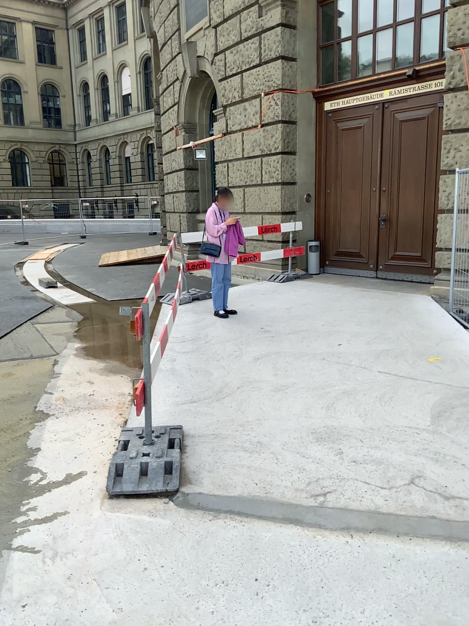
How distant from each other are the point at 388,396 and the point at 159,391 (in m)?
1.85

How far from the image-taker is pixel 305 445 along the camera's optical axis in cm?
336

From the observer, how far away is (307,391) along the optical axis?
13.9 feet

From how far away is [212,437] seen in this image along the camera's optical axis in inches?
137

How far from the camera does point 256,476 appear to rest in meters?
3.00

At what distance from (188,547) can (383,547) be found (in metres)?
0.92

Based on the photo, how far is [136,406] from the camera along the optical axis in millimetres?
3125

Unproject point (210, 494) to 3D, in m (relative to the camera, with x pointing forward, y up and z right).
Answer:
(2.84, -1.00, -0.14)

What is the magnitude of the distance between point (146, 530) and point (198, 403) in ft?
5.08

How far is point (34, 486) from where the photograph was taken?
296 centimetres

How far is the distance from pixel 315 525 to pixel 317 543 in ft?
0.42

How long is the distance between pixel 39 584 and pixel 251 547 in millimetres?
934

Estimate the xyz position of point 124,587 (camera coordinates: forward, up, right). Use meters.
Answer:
(2.16, -1.15, -0.46)

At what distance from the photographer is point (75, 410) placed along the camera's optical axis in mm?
4129

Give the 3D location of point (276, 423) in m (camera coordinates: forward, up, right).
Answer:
(3.69, -0.79, 0.29)

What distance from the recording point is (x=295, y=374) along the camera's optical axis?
4590 mm

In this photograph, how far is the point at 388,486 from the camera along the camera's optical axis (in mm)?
2889
